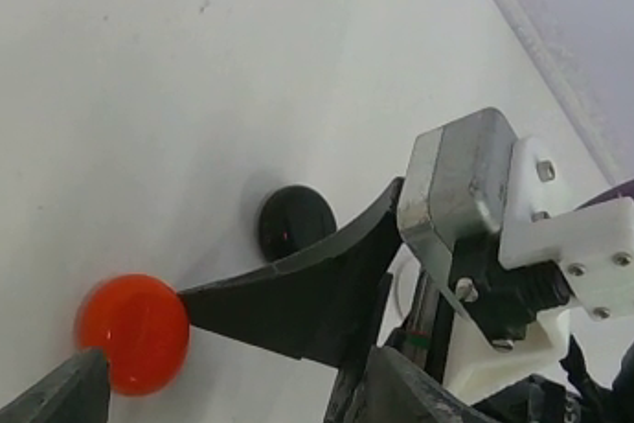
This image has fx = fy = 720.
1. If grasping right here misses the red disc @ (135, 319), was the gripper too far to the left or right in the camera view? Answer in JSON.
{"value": "right"}
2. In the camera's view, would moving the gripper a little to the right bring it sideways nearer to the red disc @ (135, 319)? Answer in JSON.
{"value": "no"}
